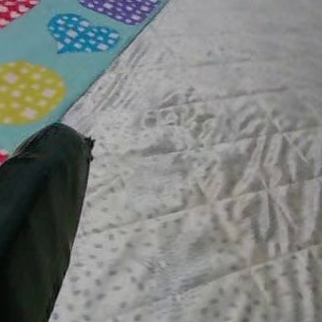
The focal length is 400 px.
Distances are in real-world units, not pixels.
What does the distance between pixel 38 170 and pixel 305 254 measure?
1.637 ft

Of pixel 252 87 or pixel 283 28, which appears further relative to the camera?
pixel 283 28

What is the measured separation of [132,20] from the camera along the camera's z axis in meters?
0.779

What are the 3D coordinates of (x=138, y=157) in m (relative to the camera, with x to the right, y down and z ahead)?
(-0.031, -0.005, 0.562)

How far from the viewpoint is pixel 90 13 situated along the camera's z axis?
2.497 ft

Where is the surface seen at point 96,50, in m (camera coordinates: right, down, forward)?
(-0.112, -0.191, 0.693)

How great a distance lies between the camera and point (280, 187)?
57.8 centimetres

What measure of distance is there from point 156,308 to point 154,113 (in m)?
0.296

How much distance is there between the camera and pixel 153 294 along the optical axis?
0.445 meters

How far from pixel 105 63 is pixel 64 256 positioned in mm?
621

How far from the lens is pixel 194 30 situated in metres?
0.806

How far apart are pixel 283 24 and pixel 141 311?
73.0 centimetres

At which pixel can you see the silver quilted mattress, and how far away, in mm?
(267, 93), 718 mm

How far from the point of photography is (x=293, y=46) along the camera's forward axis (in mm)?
849

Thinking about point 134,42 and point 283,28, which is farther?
point 283,28

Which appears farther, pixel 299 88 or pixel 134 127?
pixel 299 88

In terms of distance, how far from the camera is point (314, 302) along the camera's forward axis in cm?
47.4

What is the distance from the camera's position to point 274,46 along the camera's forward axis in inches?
32.78
